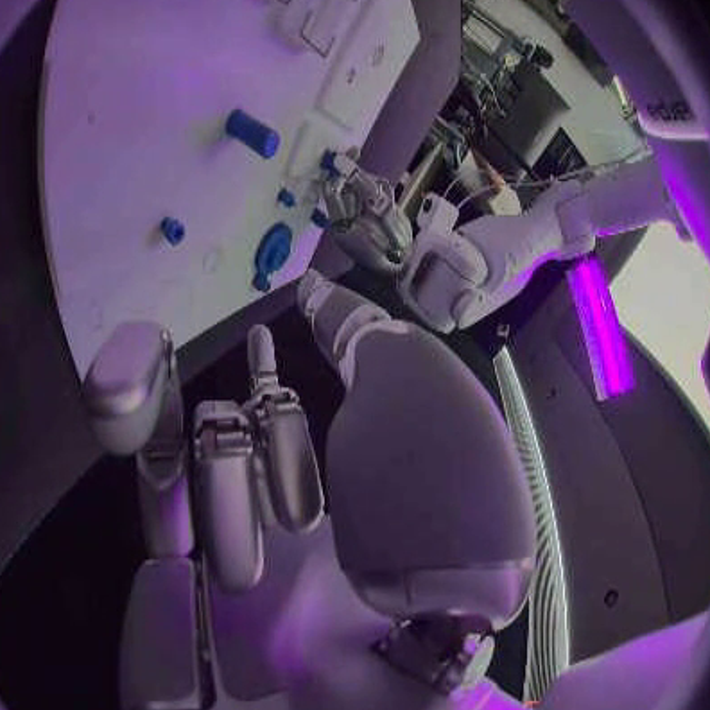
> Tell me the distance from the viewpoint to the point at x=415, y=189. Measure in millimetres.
around 1566 mm
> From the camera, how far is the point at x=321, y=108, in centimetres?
around 19.5 cm
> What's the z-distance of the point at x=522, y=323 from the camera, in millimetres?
around 2617 mm
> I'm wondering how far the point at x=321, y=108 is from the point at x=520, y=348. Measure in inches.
around 123.2 in
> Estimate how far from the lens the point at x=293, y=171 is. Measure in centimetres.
around 22.3 cm
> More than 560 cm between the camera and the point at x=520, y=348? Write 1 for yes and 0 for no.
0
